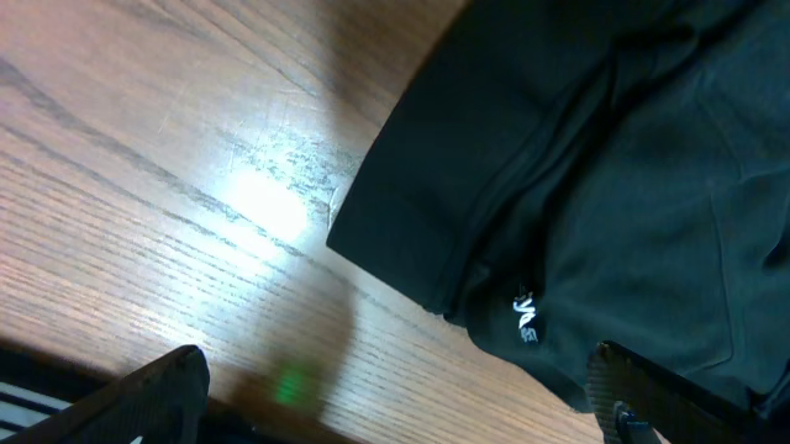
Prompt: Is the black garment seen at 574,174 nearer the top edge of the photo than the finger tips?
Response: yes

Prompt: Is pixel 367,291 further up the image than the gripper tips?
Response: yes

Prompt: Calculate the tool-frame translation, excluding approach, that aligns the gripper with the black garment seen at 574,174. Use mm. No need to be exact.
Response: 84 right, then 10 up

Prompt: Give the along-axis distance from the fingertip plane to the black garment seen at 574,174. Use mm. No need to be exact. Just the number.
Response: 109

